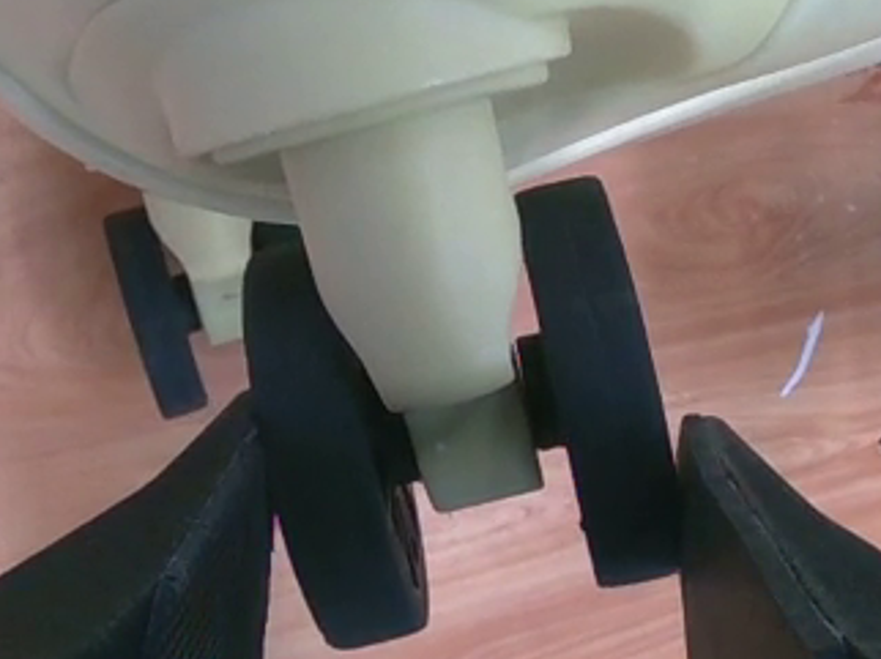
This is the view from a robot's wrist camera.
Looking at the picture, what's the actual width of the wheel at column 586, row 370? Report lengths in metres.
0.016 m.

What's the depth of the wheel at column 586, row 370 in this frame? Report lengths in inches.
5.3 in.

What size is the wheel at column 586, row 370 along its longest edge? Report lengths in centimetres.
4.8 cm.

